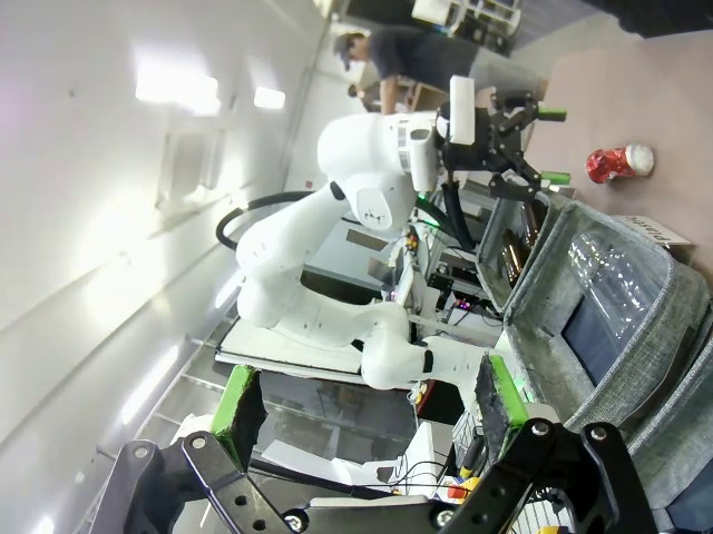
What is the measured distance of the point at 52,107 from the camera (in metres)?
1.54

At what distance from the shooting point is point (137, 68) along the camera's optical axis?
2.09m

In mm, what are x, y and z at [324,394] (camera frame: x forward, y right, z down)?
(3916, -320, 1186)

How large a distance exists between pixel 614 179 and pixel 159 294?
10.378 ft

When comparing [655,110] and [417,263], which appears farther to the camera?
[417,263]

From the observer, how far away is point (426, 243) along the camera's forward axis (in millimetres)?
2435

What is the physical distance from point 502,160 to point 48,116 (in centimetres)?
215.6

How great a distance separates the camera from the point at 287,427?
3.44 meters

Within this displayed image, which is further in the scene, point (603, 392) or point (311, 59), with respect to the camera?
point (311, 59)

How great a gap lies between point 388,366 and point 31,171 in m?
1.96

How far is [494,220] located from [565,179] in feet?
1.46

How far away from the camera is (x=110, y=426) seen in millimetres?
2476

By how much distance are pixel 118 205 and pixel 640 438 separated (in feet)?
9.09

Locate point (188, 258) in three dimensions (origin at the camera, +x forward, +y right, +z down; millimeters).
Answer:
(3348, -1466, -142)

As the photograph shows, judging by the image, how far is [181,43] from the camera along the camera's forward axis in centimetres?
241.4

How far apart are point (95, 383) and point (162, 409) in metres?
0.81

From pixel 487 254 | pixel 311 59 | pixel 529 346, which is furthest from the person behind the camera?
pixel 311 59

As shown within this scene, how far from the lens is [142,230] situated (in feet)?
8.55

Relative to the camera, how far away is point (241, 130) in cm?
368.8

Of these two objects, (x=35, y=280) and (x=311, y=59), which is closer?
(x=35, y=280)

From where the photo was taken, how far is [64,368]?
1.99 metres

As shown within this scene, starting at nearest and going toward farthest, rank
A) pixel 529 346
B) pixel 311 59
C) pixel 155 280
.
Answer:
1. pixel 529 346
2. pixel 155 280
3. pixel 311 59

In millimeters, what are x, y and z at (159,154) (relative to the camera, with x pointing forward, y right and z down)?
(2597, -1412, -867)
